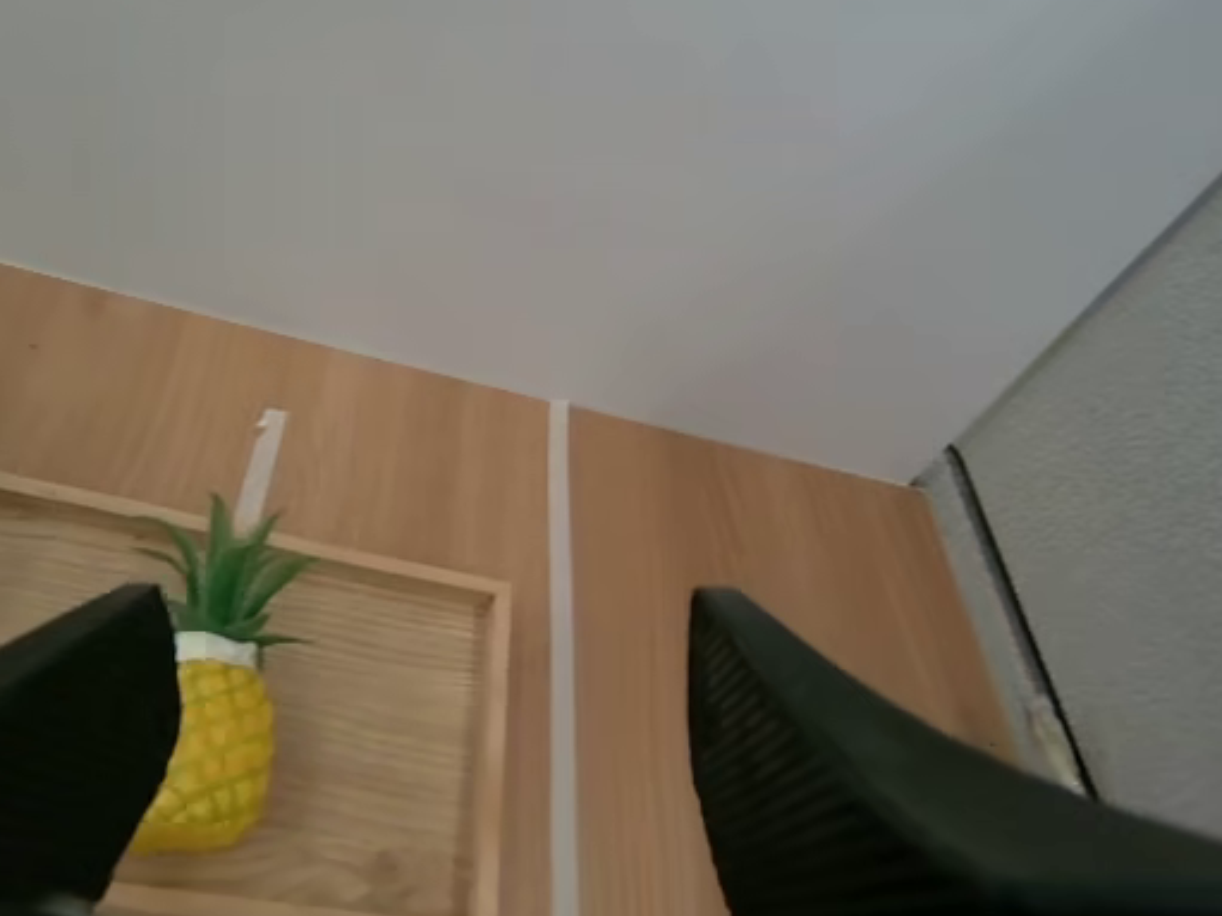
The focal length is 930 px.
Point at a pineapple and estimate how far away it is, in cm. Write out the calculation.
Position in the image: (209, 800)
Edges: (216, 848), (227, 515)
Size in pixels = √((227 − 216)² + (848 − 515)²) = 333 px
Real size ≈ 12.0 cm
Distance = focal length × real size / size in pixels = 930 × 12.0 / 333 = 33.5 cm
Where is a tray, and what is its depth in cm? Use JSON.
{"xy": [374, 840], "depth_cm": 36.7}
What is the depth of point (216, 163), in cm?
46.3
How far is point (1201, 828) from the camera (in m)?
0.426
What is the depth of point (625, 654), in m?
0.473
